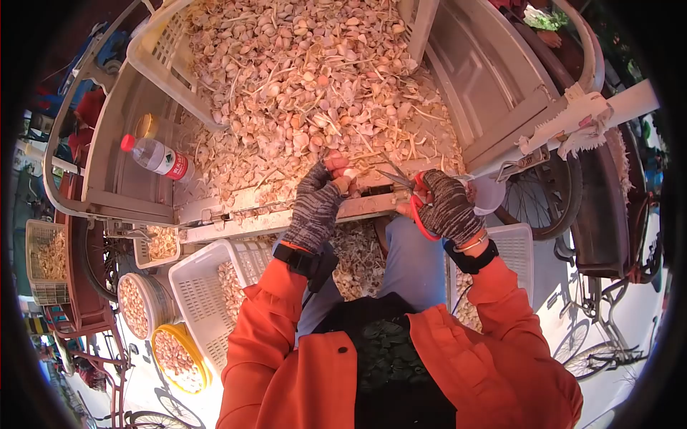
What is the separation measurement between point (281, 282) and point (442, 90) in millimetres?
541

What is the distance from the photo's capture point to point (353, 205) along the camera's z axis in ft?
1.446

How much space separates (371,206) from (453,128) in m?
0.272

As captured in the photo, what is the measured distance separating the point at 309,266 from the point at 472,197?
0.878 m

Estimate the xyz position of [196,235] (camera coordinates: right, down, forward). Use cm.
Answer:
(-36.9, 4.1, 46.3)

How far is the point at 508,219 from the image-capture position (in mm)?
840

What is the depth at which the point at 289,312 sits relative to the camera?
11.31 inches

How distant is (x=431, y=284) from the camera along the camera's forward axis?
1.389ft

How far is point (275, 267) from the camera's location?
30.5 centimetres

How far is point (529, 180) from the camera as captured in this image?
2.052ft

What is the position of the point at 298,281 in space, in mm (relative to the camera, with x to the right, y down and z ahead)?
(-66, 92, 312)

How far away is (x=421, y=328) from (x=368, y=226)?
1.999 feet

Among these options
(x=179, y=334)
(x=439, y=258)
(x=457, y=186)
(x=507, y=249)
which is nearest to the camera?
(x=457, y=186)

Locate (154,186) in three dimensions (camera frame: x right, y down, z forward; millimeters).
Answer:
(-492, -84, 410)

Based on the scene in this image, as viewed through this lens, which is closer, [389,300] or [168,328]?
[389,300]

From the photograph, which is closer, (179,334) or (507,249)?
(179,334)

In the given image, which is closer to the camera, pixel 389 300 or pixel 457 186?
pixel 457 186

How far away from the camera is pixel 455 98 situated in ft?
1.339

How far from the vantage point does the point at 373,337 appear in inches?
11.40

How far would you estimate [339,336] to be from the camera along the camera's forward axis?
28.0 centimetres

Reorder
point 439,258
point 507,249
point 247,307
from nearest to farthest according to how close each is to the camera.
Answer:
1. point 247,307
2. point 439,258
3. point 507,249

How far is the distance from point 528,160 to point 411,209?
0.212m

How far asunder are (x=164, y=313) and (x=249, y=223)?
78.0 cm
